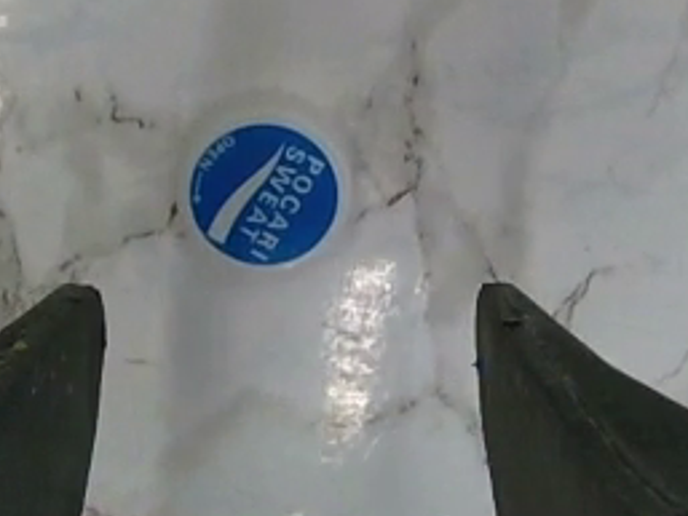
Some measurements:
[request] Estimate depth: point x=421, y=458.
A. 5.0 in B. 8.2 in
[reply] B
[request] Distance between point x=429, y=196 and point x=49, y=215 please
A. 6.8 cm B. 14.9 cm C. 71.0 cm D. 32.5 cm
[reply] A
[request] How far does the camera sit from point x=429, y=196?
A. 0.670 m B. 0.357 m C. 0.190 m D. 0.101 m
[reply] C
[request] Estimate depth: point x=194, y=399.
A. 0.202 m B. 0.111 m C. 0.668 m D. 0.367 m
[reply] A
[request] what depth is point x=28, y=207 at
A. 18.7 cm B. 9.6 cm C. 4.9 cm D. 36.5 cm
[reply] A
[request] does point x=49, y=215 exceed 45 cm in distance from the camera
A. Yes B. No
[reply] B
